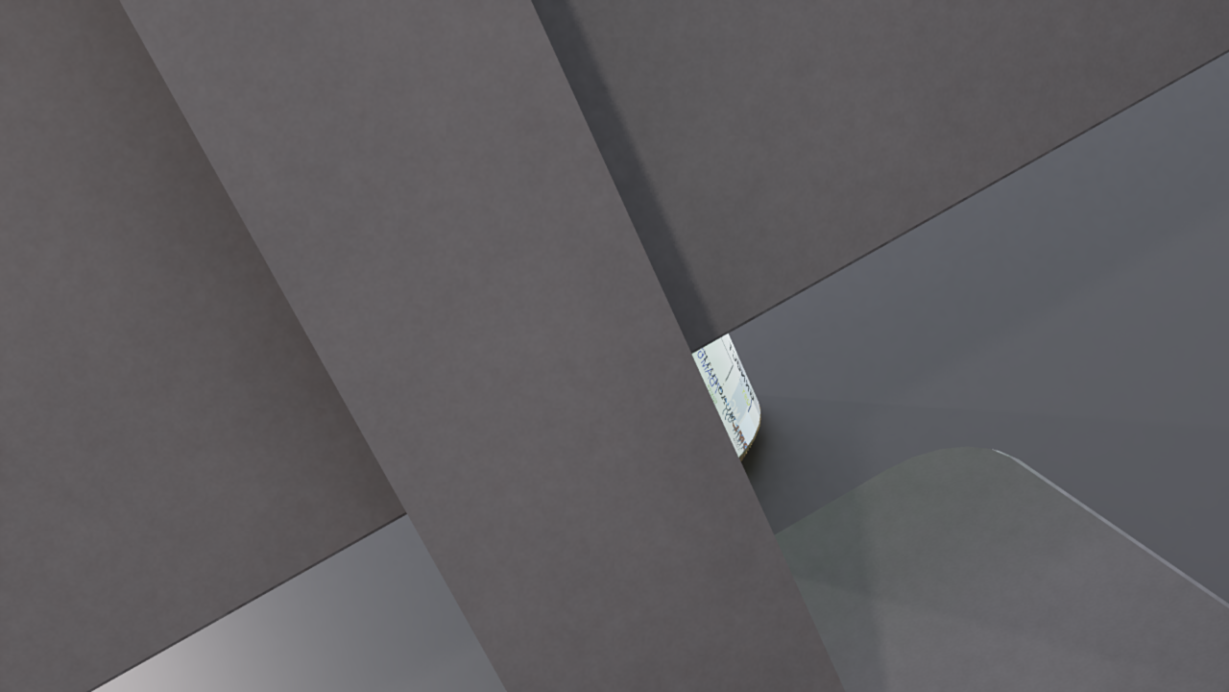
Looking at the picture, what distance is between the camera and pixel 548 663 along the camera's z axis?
0.310 metres

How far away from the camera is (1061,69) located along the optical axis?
33.7 centimetres

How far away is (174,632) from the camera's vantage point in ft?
1.032

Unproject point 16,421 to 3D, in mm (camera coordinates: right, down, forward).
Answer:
(-100, 13, 294)

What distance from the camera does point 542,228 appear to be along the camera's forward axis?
0.285m

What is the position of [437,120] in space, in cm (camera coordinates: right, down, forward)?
(-2.8, -3.5, 27.4)

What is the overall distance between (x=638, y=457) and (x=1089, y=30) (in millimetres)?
122

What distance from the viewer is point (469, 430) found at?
292 millimetres

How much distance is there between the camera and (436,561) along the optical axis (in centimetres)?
29.7

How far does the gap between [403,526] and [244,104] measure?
12.28 inches

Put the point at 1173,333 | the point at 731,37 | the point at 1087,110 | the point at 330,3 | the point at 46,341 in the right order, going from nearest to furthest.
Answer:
the point at 330,3 < the point at 46,341 < the point at 731,37 < the point at 1087,110 < the point at 1173,333

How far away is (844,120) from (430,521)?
107 mm

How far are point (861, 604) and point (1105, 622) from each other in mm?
61

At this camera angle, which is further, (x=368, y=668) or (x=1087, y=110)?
(x=368, y=668)

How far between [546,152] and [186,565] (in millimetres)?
100

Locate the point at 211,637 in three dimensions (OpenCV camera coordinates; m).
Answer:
(-0.126, 0.091, 0.550)

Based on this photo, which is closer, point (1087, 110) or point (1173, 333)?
point (1087, 110)

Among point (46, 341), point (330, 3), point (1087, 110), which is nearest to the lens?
point (330, 3)

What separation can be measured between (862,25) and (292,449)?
12.8 centimetres

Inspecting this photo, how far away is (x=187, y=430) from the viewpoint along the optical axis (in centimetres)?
30.4

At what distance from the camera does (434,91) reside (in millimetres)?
273

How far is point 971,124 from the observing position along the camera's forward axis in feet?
1.097
